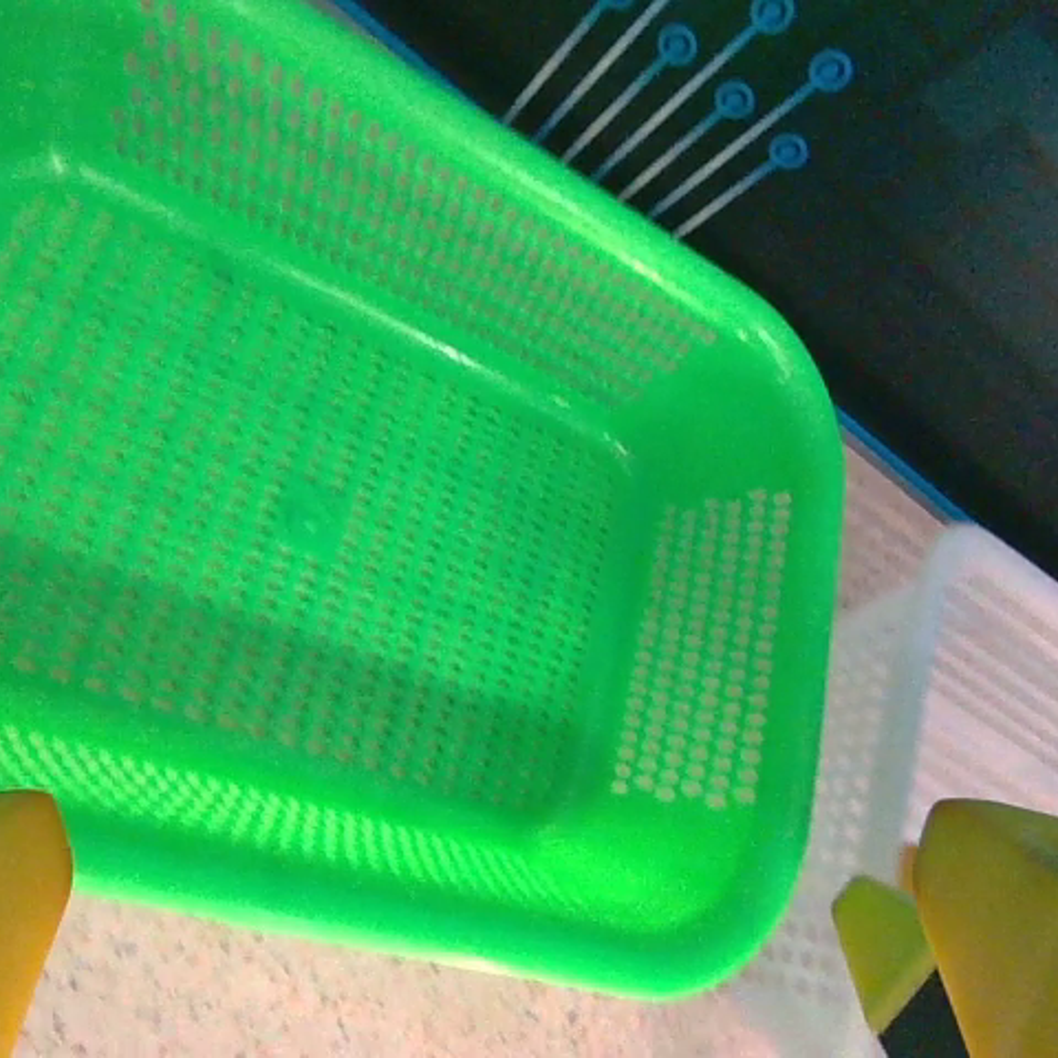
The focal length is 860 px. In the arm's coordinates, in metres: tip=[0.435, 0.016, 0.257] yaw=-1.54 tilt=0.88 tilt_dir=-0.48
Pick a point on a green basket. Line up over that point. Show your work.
Green basket: at (283, 483)
Where the gripper would land: (164, 787)
Error right in the image: about 0.040 m
Error up in the image: about 0.113 m
Image right, in the arm's axes = (cos(yaw), sin(yaw)) = (cos(-1.54), sin(-1.54)) = (0.031, -1.000)
Image up, in the arm's axes = (-sin(yaw), cos(yaw)) = (1.000, 0.031)
Move = error right * image right + error up * image up = 0.040 * (0.031, -1.000) + 0.113 * (1.000, 0.031) = (0.114, -0.036) m
New position = tip + move = (0.435, 0.016) + (0.114, -0.036) = (0.549, -0.020) m
Distance to move = sqrt(0.114^2 + (-0.036)^2) = 0.120 m
Lined up already (within 0.02 m)? 0.120 >= 0.02, so no
